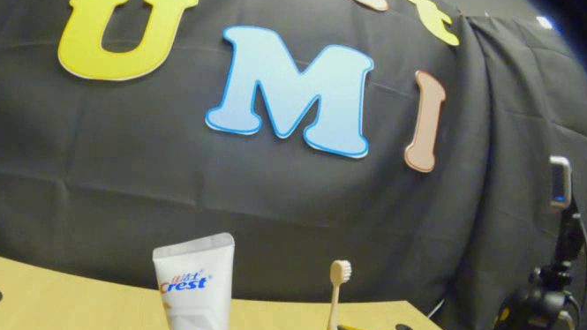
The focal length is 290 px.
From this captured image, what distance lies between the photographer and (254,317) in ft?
1.607

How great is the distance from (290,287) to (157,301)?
1.211ft

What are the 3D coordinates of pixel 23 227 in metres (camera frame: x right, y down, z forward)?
(-0.635, 0.146, 0.417)

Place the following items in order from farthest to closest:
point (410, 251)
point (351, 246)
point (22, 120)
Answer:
point (410, 251), point (351, 246), point (22, 120)

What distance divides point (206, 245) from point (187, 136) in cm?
55.6

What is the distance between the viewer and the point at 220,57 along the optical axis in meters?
0.655

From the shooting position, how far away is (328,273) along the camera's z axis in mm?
736

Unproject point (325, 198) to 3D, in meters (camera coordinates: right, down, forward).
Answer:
(0.085, 0.095, 0.730)

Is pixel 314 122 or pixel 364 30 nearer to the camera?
pixel 314 122

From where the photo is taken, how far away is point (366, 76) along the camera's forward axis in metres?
0.768

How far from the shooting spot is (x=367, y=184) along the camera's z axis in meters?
0.779

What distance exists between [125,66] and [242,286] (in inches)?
27.55

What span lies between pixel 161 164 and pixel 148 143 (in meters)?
0.064

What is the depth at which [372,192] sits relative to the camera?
2.580 feet

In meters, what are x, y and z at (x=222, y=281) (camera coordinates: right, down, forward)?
(-0.027, 0.053, 0.101)

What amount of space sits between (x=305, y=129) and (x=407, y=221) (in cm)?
47.3

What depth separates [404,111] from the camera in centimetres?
81.7

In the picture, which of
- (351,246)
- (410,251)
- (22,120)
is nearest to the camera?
(22,120)

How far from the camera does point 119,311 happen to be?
355 mm

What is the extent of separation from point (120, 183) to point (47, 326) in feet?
1.297

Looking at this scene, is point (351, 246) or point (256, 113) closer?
point (256, 113)

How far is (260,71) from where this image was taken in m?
0.674

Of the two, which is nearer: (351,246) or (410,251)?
(351,246)
